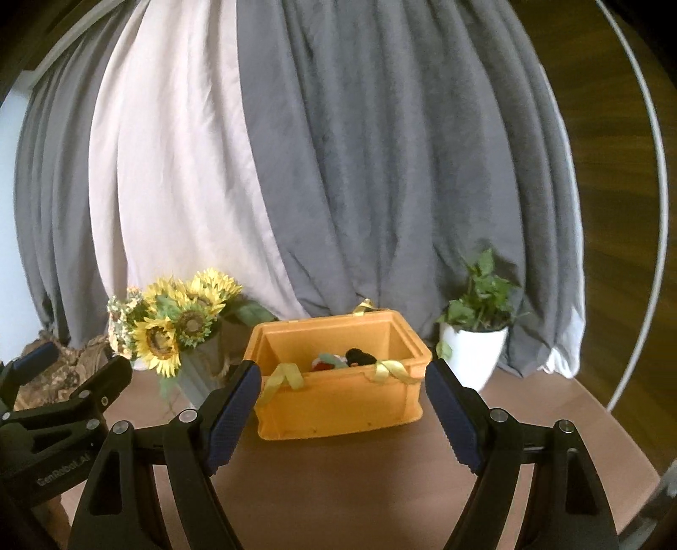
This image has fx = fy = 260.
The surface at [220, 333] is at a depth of 452 millimeters.
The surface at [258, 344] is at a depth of 459 millimeters.
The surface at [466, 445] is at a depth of 65 millimeters.
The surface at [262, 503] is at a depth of 266 millimeters.
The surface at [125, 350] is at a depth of 316 millimeters.
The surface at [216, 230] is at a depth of 479 millimeters.
